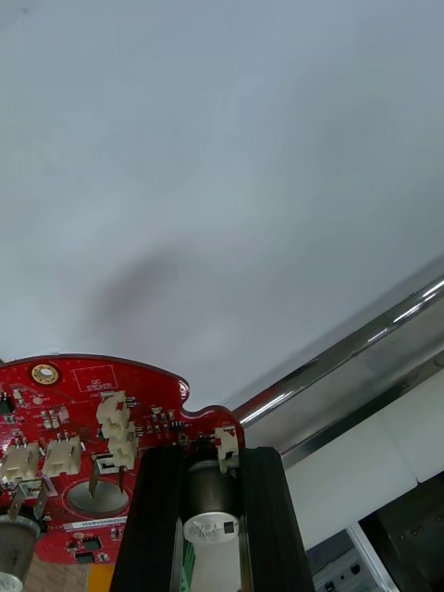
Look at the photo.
Q1. Which object, the point at (351, 351) or the round red circuit board at (82, 408), has more distance to the camera?
A1. the point at (351, 351)

Q2. What is the direct line distance between the spot at (288, 74) and the point at (351, 351)? No need to be exact.
A2. roughly 5 inches

Q3. What's the as-the-crow-flies distance from the round red circuit board at (82, 408) to the spot at (320, 142)? No need to be exact.
A3. roughly 5 inches

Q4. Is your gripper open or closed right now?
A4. Partly open, with a gap between the fingers

Q5. Please tell me whether the spot at (125, 124) or the spot at (194, 428) is farther from the camera.
A5. the spot at (125, 124)

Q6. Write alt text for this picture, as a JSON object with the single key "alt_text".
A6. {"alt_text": "Wrist-camera view of a red circuit board with cream connectors beside dark gripper fingers, against a pale grey surface with a shiny metal edge."}

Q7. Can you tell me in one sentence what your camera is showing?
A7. A red circuit board with cream connectors and cylindrical metal parts sits at the lower left by two dark gripper fingers, with a plain pale surface filling most of the view and a shiny metal edge at the right.

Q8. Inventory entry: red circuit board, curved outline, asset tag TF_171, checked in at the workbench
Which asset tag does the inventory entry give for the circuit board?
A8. The asset tag listed for the circuit board is TF_171.

